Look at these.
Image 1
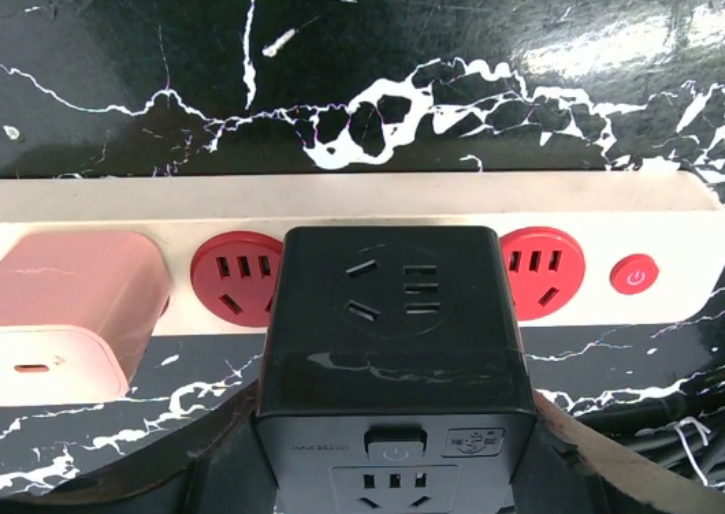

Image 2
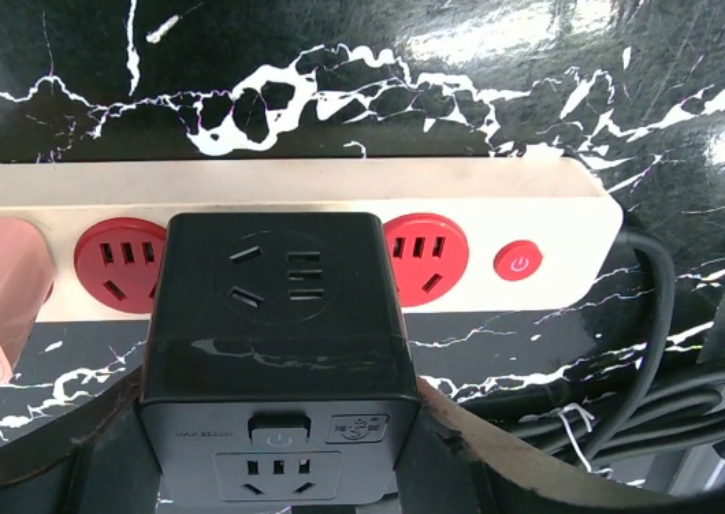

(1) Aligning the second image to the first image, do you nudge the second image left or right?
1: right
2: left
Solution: 1
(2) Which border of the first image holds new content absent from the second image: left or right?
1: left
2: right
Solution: 1
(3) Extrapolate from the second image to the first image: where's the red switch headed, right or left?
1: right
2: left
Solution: 1
